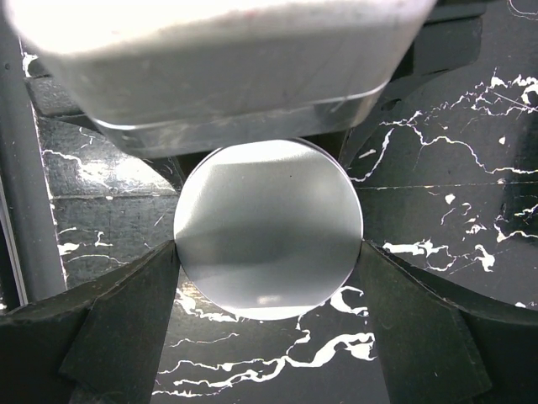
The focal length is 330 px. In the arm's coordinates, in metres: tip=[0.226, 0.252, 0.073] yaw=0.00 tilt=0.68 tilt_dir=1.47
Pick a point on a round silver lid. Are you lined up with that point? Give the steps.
Round silver lid: pixel (267, 225)
Where the gripper would land if lowered straight down: (268, 248)
Offset right in the image ≈ -0.001 m
Offset up in the image ≈ 0.012 m
Image right, in the arm's axes = (cos(yaw), sin(yaw)) = (cos(0.00), sin(0.00)) = (1.000, 0.000)
Image up, in the arm's axes = (-sin(yaw), cos(yaw)) = (0.000, 1.000)
Move = offset right × image right + offset up × image up = -0.001 × (1.000, 0.000) + 0.012 × (0.000, 1.000) = (-0.001, 0.012) m
Target = tip + move = (0.226, 0.252) + (-0.001, 0.012) = (0.225, 0.264) m
Distance to move = √((-0.001)² + 0.012²) = 0.012 m
Lined up (within 0.02 m)? 0.012 < 0.02, so yes
